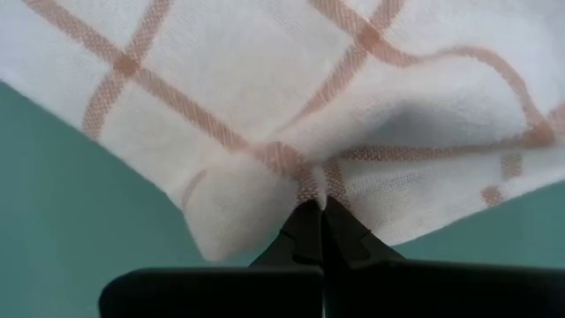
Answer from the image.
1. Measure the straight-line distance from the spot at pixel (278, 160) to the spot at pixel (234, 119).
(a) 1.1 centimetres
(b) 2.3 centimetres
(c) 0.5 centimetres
(b)
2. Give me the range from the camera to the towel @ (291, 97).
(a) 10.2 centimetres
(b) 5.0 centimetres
(a)
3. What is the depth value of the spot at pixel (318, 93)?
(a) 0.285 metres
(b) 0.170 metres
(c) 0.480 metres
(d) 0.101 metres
(d)
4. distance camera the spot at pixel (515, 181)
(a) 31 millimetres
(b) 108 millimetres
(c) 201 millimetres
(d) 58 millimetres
(b)
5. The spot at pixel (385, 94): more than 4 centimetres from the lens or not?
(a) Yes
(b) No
(a)
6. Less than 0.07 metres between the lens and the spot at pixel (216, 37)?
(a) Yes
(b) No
(b)
